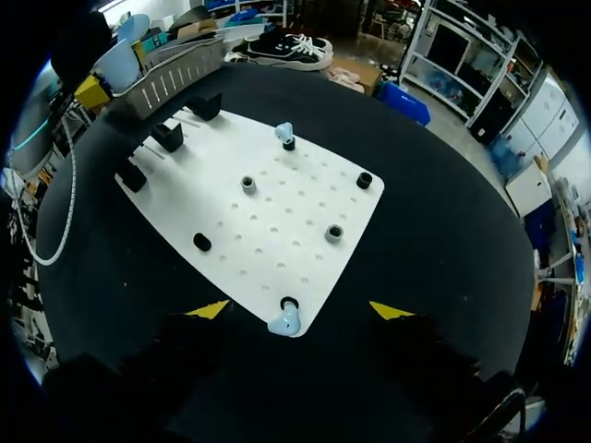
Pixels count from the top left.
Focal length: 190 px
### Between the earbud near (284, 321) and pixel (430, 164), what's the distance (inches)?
I get 9.8 inches.

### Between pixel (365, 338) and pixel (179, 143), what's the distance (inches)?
I get 10.3 inches.

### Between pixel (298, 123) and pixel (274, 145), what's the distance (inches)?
I get 2.3 inches.

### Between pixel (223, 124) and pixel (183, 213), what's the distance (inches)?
I get 4.8 inches.

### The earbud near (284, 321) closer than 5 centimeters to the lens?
no

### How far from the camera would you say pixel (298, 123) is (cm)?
Somewhere near 20.9 centimeters.

